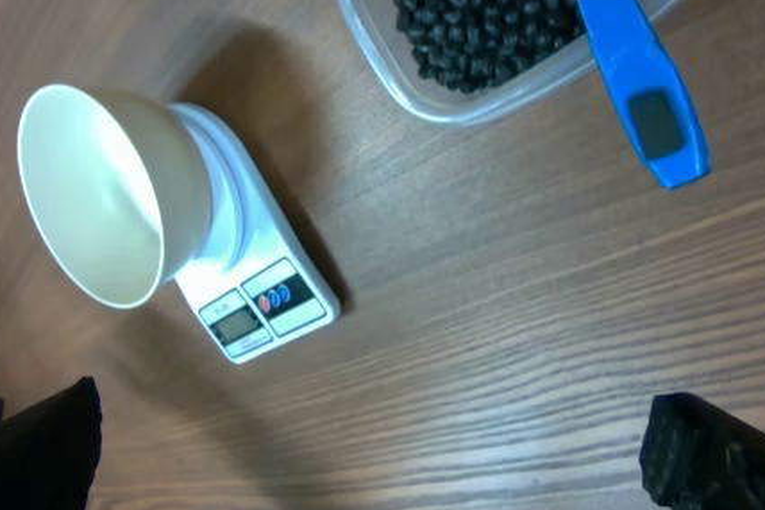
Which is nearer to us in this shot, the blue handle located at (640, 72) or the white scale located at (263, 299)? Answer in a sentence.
Looking at the blue handle located at (640, 72) and the white scale located at (263, 299), what sits nearer the lens is the blue handle.
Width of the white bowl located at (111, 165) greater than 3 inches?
yes
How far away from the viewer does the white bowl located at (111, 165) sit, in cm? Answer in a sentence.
The white bowl located at (111, 165) sits 46.7 centimeters from the camera.
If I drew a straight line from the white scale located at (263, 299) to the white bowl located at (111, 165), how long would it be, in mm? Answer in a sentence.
In the real scene, the white scale located at (263, 299) and the white bowl located at (111, 165) are separated by 164 millimeters, point to point.
